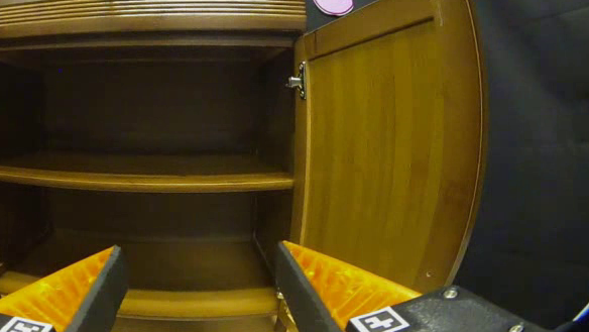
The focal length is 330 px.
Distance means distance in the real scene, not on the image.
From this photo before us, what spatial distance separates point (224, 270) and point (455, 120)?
2.020ft

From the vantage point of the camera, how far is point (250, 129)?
2.625ft

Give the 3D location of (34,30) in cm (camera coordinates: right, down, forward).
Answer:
(-35.2, -20.3, 29.9)

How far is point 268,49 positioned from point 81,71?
0.517 m

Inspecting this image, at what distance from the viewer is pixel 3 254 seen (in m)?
0.441

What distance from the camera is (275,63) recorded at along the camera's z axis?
0.560 metres

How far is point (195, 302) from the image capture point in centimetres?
55.1

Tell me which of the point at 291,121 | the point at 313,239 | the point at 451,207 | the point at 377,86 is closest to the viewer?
the point at 451,207

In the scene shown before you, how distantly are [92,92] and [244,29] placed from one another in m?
0.505

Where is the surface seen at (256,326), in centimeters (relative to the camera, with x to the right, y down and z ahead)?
(-4.5, 37.7, 59.3)

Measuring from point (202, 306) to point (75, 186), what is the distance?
340 mm

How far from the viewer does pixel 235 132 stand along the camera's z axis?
0.791 meters

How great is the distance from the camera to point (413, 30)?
9.19 inches

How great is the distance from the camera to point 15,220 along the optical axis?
50.5 centimetres

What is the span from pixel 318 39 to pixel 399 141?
18.9 centimetres

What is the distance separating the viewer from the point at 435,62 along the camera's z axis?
22.1 centimetres

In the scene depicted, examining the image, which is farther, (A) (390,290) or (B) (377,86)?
(B) (377,86)

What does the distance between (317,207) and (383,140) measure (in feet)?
0.529

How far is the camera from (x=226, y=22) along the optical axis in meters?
0.382

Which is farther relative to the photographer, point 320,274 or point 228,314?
point 228,314

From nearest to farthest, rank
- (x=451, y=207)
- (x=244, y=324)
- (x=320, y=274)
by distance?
(x=320, y=274)
(x=451, y=207)
(x=244, y=324)

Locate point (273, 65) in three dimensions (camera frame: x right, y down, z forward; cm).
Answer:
(-3.4, -21.3, 58.1)
